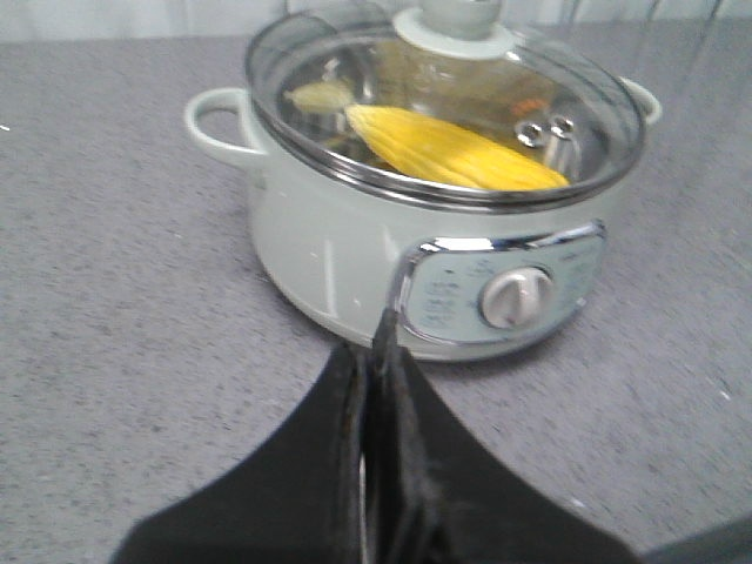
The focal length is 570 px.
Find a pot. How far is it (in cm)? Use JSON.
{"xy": [482, 269], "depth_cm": 28.5}
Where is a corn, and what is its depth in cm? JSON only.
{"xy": [427, 147], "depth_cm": 39.5}
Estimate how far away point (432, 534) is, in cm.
6.0
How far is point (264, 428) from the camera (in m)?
0.324
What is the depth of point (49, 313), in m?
0.370
